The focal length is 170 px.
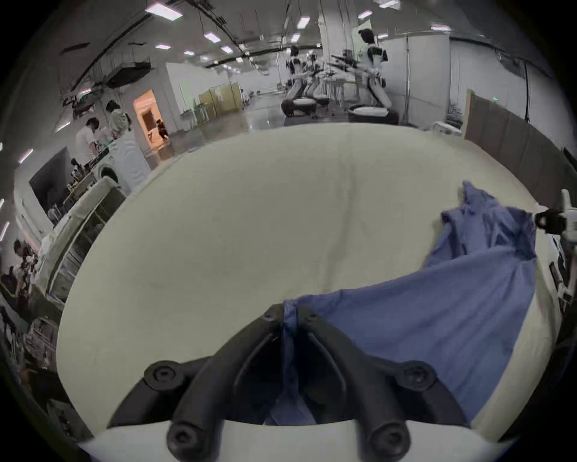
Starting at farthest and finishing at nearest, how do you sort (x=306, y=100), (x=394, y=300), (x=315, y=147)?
(x=306, y=100) → (x=315, y=147) → (x=394, y=300)

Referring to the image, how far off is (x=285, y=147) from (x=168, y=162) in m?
0.701

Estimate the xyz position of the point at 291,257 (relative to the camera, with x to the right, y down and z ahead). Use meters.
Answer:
(0.004, 0.034, 0.226)

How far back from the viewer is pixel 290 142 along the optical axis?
1.811 ft

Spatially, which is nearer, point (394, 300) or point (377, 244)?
point (394, 300)

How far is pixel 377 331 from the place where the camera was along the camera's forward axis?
0.122 metres

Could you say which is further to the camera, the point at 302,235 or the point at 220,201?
the point at 220,201

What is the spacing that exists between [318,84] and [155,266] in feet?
16.542

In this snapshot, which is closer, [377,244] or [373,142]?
[377,244]

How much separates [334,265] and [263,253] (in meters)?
0.099

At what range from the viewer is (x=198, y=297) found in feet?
0.660

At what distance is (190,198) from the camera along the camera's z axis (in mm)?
386

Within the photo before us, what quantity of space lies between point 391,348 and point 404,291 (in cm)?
5.7

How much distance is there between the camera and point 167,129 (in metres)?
4.735

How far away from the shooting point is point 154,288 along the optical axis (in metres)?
0.217

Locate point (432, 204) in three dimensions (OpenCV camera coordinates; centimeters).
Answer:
(28.2, -5.2, 25.5)

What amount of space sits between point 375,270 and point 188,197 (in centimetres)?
44.7

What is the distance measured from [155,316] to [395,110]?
2909 mm

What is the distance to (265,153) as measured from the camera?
1.646 feet

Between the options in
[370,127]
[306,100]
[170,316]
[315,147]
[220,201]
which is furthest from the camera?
[306,100]

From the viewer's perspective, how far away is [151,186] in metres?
0.543

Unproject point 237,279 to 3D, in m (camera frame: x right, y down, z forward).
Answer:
(-0.068, 0.064, 0.214)

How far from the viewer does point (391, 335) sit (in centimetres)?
11.6
